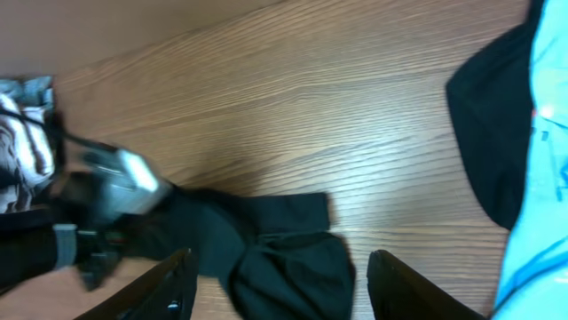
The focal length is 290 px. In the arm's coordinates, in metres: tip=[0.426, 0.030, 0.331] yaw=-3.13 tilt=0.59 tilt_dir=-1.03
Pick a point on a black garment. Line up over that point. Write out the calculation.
Black garment: at (488, 89)
Spot straight below the gripper: (357, 199)
Error right in the image ≈ 0.164 m
Error up in the image ≈ 0.143 m
Image right, in the arm's axes = (cos(yaw), sin(yaw)) = (cos(-3.13), sin(-3.13)) = (-1.000, -0.012)
Image up, in the arm's axes = (-sin(yaw), cos(yaw)) = (0.012, -1.000)
Move = error right × image right + error up × image up = 0.164 × (-1.000, -0.012) + 0.143 × (0.012, -1.000) = (-0.162, -0.145) m
Goal = tip + move = (0.426, 0.030) + (-0.162, -0.145) = (0.264, -0.115) m
Distance to move = √((-0.162)² + (-0.145)²) = 0.217 m
Lined up before the move (within 0.02 m)? 0.217 ≥ 0.02, so no
